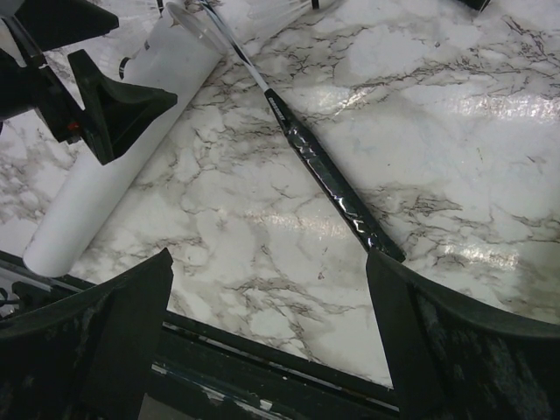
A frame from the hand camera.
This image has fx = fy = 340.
**Question:** If the white tube at (181, 52) were mistakenly moved to exactly where the white shuttlecock at (273, 15) is, would it shift to the left or right?
**Answer:** Right

**Question:** If you number the objects in this photo along a horizontal line so that the white shuttlecock at (273, 15) gets a larger number than the white tube at (181, 52), do you start counting from the left or right?
**Answer:** Left

